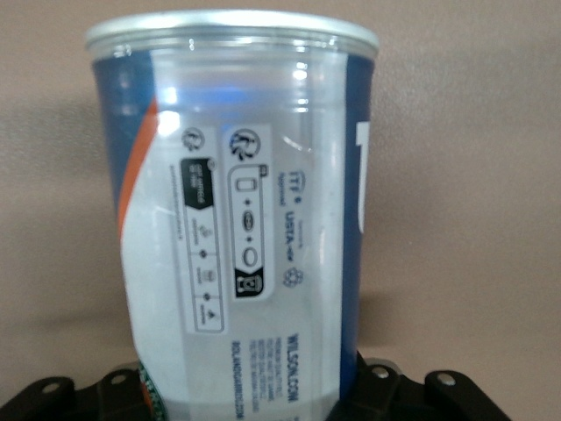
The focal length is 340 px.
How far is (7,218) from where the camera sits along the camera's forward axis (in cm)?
15.0

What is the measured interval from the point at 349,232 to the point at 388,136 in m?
0.064

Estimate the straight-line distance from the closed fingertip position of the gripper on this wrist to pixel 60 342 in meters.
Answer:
0.100

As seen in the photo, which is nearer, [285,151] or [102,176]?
[285,151]

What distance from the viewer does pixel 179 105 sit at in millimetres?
70

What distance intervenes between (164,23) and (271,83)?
0.024 meters

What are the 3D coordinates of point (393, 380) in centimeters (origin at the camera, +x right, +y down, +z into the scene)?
(3.6, 5.5, 10.9)

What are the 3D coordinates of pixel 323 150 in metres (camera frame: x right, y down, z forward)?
(0.009, -0.014, 0.078)

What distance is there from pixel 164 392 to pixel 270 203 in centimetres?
5.7

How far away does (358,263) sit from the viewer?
0.098 m

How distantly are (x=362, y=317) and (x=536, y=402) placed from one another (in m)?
0.102

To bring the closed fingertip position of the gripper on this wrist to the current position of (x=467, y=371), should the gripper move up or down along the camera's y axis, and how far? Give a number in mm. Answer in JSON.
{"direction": "down", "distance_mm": 19}

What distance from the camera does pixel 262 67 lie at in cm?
7.0

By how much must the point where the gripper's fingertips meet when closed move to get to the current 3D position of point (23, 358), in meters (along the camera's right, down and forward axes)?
(-0.121, 0.014, 0.007)

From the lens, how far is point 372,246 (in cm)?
14.9

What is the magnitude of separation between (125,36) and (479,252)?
0.152 meters

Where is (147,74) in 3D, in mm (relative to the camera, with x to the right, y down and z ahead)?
(-28, -28, 70)

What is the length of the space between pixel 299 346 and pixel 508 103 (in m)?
0.122

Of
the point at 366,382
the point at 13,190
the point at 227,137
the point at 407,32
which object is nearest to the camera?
the point at 227,137

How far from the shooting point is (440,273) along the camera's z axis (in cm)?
15.1

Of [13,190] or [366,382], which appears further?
[13,190]

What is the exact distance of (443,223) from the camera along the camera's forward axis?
0.145 meters

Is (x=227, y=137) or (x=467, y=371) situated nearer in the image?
(x=227, y=137)

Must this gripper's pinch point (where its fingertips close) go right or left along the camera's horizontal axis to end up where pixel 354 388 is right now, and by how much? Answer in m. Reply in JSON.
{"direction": "right", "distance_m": 0.033}

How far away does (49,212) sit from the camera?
0.149 meters

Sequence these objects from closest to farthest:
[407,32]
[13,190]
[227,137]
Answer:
[227,137]
[407,32]
[13,190]

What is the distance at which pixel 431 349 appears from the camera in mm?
162
